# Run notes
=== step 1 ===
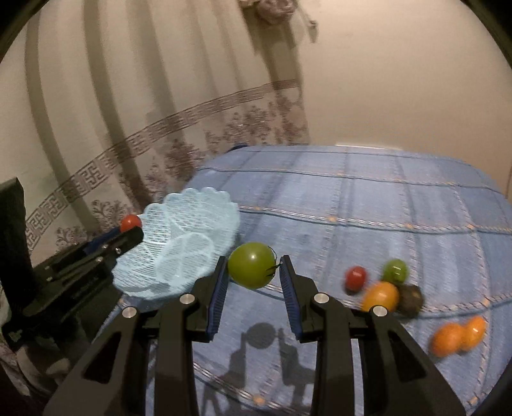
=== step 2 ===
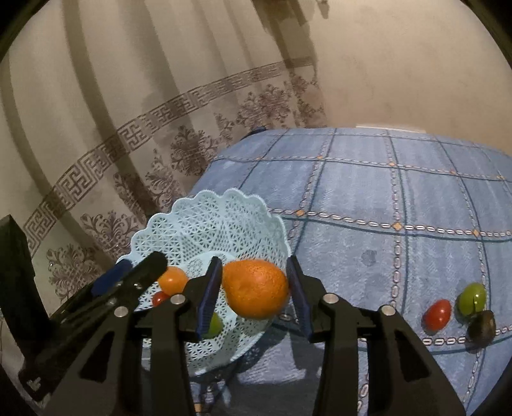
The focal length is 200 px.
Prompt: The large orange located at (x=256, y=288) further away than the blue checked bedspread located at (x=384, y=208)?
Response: No

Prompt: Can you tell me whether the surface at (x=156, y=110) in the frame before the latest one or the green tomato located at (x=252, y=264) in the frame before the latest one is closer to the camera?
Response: green tomato located at (x=252, y=264) in the frame before the latest one

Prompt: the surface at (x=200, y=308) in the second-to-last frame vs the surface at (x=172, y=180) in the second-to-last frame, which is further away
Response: surface at (x=172, y=180) in the second-to-last frame

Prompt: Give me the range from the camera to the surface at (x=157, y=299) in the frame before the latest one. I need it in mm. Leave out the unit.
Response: 224

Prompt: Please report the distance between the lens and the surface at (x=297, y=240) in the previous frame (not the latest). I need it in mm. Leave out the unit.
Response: 274

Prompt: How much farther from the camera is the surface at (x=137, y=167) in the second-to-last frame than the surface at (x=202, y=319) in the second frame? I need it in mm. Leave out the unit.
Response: 308

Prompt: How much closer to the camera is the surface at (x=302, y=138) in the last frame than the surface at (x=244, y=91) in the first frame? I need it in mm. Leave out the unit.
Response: 238

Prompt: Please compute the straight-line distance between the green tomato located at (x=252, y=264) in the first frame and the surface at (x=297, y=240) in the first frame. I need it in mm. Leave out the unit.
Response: 178

